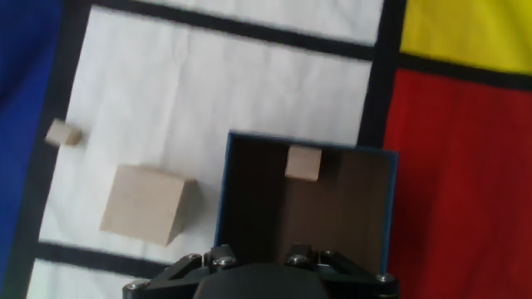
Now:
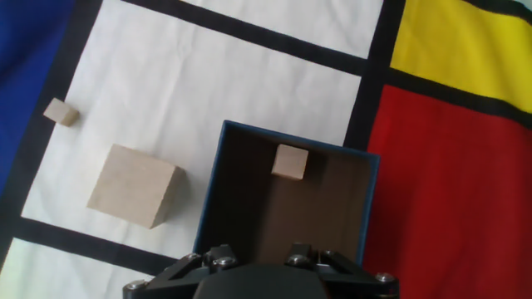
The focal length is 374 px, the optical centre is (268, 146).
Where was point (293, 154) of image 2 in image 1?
[306, 155]
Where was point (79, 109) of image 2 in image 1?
[81, 128]
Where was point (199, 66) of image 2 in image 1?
[198, 71]
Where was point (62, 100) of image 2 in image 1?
[63, 121]
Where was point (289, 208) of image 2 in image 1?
[305, 210]
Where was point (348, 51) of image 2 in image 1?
[354, 38]
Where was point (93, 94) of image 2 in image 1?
[93, 111]
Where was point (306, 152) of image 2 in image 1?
[319, 152]
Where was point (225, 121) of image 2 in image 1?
[230, 132]
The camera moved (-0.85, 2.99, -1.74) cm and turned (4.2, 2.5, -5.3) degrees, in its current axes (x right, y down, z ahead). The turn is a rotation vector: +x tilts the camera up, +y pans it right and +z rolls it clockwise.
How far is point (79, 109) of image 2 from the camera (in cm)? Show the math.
In image 1: (81, 128)
Lens distortion: small
Corrected for the turn = (81, 128) rotated by (-4.2, -2.5, 5.3) degrees = (62, 137)
Disparity in y = 137 − 109 = 28 px
Pixels from centre = 137 − 146 = -9 px
Depth = (focal length × move down − pixels from centre × move ahead) / disparity = (374 × 2.99 − (-9) × (-1.74)) / 28 = (1118.26 − 15.66) / 28 = 1102.6 / 28 = 39.4 cm
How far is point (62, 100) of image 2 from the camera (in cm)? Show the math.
In image 1: (63, 121)
Lens distortion: small
Corrected for the turn = (63, 121) rotated by (-4.2, -2.5, 5.3) degrees = (44, 128)
Disparity in y = 128 − 100 = 28 px
Pixels from centre = 128 − 146 = -18 px
Depth = (focal length × move down − pixels from centre × move ahead) / disparity = (374 × 2.99 − (-18) × (-1.74)) / 28 = (1118.26 − 31.32) / 28 = 1086.94 / 28 = 38.8 cm
